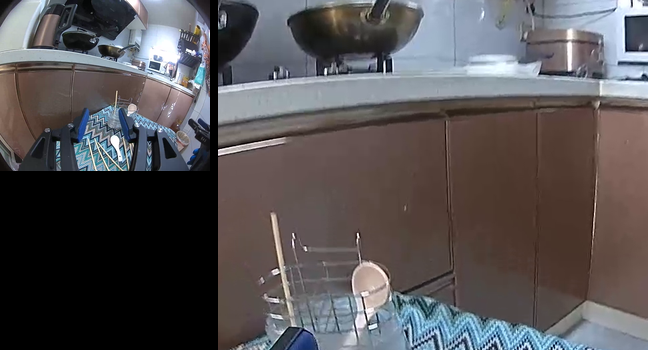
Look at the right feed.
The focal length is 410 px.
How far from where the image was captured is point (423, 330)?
21.06 inches

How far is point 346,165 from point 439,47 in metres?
0.96

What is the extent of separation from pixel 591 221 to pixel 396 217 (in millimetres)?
743

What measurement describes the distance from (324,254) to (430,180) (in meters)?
0.24

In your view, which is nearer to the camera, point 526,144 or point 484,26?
point 526,144

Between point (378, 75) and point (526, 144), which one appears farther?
point (526, 144)

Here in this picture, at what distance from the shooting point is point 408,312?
577mm

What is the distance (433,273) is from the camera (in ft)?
2.57

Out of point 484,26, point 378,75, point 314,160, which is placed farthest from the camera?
point 484,26

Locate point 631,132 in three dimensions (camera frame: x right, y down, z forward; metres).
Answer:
(0.557, -0.130, 1.065)

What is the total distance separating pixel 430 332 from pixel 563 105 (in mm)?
720

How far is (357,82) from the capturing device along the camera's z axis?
0.61 metres

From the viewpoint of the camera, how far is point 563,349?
1.517 feet

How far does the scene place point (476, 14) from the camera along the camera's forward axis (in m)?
1.56

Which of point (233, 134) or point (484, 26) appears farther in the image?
point (484, 26)

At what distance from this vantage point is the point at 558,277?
1.12 m

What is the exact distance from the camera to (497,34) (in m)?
1.65

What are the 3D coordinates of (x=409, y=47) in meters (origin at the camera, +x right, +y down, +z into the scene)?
(-0.088, -0.444, 1.382)

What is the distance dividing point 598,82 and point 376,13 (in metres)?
0.68

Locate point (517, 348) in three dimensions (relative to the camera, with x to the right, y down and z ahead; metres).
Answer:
(0.102, 0.217, 0.476)

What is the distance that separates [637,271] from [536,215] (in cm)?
42.2

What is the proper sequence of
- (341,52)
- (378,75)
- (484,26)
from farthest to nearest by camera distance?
(484,26) → (341,52) → (378,75)

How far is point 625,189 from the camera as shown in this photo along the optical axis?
3.637 ft
